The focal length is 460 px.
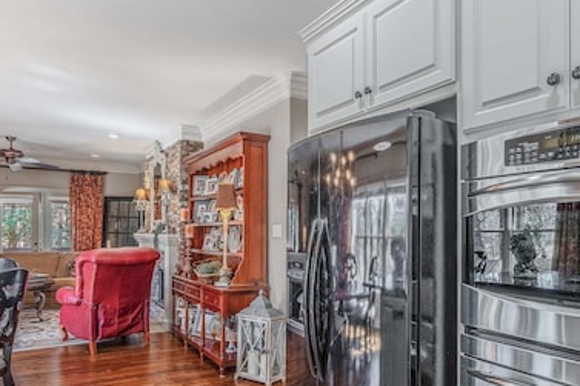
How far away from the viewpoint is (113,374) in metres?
3.90

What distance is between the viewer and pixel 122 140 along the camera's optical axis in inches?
273

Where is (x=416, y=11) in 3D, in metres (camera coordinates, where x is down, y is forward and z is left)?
(-0.69, 1.87, -0.49)

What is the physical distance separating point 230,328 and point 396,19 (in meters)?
2.99

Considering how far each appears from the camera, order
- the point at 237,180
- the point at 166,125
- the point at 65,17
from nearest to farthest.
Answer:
the point at 65,17, the point at 237,180, the point at 166,125

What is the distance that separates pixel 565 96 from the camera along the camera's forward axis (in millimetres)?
1336

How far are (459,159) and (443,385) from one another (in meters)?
0.80

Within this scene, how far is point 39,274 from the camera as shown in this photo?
717 cm

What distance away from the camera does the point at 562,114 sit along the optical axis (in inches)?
52.8

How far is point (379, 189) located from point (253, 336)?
7.93 ft

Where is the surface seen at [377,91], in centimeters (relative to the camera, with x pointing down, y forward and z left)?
(-42, 202, -37)

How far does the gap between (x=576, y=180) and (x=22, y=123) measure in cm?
623

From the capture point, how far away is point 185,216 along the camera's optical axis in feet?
18.4

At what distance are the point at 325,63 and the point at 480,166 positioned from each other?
1.14 metres

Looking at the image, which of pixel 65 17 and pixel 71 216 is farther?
pixel 71 216

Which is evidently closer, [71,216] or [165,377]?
[165,377]

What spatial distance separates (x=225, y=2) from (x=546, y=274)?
2.30 meters

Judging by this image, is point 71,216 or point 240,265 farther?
point 71,216

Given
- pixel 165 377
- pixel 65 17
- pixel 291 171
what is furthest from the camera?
pixel 165 377

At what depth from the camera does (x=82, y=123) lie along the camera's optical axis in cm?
586

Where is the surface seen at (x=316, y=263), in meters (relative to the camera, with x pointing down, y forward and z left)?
(0.31, 1.98, -0.11)

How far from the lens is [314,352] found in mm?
1973

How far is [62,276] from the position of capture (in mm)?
7906
